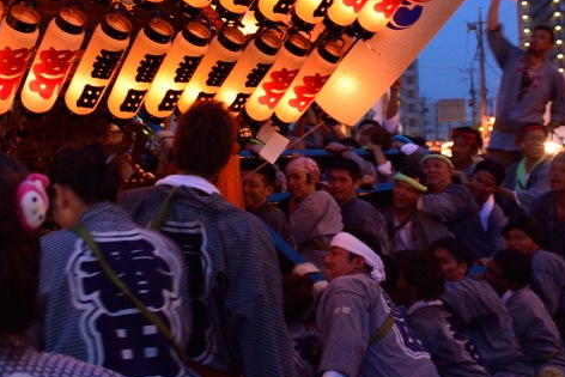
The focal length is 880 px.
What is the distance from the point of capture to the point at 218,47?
619 cm

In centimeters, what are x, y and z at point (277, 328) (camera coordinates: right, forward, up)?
(-3, 332, -51)

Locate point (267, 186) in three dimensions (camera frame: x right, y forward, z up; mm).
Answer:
(-117, 6673, 20)

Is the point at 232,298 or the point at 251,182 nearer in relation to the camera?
the point at 232,298

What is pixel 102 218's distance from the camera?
3063 mm

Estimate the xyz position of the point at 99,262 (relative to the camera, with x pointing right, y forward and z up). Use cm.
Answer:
(-60, 286, -24)

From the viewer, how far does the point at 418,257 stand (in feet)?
17.6

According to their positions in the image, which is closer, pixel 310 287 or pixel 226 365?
pixel 226 365

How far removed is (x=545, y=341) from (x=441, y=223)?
1.11 m

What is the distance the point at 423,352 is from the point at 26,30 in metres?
3.09

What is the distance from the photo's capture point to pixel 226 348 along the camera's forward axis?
11.0ft

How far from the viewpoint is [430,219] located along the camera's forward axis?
22.7 feet

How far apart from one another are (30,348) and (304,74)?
5.39 m

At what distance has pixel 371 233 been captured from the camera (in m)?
6.46

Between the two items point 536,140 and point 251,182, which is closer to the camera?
point 251,182

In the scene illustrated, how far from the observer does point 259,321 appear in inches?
129

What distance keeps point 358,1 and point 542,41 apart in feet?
7.04

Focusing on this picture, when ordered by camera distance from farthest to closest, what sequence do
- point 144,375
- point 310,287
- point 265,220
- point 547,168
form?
1. point 547,168
2. point 265,220
3. point 310,287
4. point 144,375

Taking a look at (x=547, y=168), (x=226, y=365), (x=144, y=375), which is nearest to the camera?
(x=144, y=375)

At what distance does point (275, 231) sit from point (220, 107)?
108 inches

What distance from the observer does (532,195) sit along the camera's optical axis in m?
7.80

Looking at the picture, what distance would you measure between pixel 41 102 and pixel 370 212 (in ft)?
8.39

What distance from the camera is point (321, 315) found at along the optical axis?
4453mm
